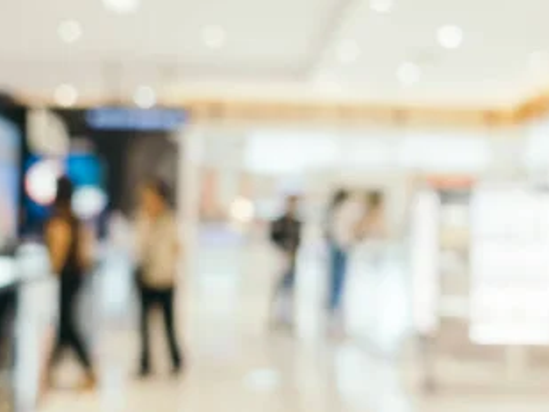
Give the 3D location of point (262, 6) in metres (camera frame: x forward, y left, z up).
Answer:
(9.15, 0.12, 1.95)

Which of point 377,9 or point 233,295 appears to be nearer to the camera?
point 377,9

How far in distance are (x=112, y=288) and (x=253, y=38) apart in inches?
142

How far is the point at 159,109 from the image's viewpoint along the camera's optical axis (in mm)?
12200

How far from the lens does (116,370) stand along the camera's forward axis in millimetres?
7406

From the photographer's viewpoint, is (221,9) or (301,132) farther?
(301,132)

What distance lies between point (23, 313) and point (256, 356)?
2.85 m

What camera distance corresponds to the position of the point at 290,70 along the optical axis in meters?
12.6

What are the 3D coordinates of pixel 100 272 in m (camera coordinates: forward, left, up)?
(10.49, 1.95, -0.75)

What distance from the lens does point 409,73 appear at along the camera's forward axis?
1272 centimetres

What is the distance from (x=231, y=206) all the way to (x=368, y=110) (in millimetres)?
2796

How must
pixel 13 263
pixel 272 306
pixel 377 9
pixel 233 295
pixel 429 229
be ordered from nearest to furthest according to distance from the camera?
pixel 13 263 < pixel 429 229 < pixel 377 9 < pixel 272 306 < pixel 233 295

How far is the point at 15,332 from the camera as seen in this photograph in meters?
5.15

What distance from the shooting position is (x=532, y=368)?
750 cm

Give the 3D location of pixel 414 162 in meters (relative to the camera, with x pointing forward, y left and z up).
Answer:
(15.59, -2.32, 0.72)

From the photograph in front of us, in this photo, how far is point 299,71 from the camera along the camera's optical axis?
496 inches

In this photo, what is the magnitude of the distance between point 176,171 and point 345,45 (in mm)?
3452

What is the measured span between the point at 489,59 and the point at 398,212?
4.58 meters

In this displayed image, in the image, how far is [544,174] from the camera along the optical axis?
14442 millimetres

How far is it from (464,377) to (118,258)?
5.94m

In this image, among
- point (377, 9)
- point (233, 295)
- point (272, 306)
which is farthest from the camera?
point (233, 295)

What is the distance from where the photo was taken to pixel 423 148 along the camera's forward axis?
15603mm

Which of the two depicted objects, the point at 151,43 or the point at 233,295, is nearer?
the point at 151,43
